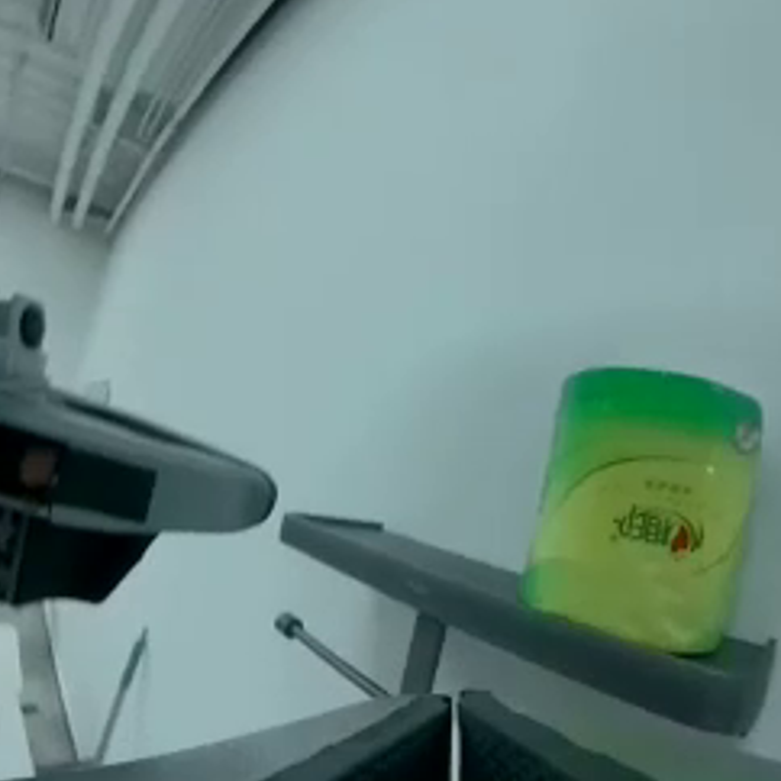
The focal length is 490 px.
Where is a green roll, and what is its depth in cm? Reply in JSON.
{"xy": [653, 453], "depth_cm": 16.7}
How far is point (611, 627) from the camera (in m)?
0.163
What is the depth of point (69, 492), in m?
0.126
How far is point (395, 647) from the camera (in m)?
0.353
